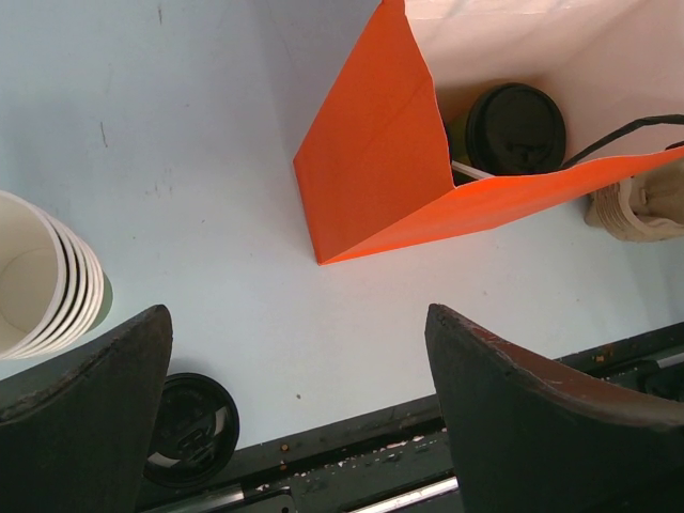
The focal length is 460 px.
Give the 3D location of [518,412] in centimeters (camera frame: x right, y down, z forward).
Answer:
(3.3, 2.9, 8.8)

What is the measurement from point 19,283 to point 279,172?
24.9 cm

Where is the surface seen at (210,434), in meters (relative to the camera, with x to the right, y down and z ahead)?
(-0.115, 0.155, 0.390)

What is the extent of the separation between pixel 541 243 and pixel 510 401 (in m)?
0.490

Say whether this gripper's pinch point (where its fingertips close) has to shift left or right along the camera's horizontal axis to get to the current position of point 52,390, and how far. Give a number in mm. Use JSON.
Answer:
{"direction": "left", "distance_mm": 37}

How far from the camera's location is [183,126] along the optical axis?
43.8cm

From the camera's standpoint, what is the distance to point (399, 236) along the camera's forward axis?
14.01 inches

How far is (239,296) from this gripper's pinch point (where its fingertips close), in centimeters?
29.6

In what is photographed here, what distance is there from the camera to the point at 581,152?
39.0cm

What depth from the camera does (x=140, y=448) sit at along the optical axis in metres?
0.115

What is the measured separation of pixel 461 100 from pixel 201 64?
255 mm

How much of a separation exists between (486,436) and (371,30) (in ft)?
0.723

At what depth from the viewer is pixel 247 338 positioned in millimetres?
429

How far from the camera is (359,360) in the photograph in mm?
459

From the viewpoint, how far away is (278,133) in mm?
466

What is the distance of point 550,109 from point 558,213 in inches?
7.41

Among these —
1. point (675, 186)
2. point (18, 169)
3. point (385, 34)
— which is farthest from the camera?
point (675, 186)

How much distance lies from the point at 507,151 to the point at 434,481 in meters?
0.321

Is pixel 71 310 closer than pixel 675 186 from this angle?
Yes

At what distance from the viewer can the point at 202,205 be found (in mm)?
433

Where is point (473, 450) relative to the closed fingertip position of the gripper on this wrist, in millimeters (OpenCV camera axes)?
(45, 27, -39)

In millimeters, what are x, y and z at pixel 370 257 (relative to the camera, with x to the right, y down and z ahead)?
(28, 0, 476)

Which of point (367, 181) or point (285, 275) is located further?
point (285, 275)

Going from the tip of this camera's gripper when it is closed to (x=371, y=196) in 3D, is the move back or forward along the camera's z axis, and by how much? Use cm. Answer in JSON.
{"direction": "forward", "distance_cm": 15.1}

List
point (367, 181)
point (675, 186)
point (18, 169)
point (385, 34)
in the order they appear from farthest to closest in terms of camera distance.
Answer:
point (675, 186) → point (18, 169) → point (367, 181) → point (385, 34)

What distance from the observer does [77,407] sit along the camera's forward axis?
8.2 centimetres

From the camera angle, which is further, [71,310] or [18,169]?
[18,169]
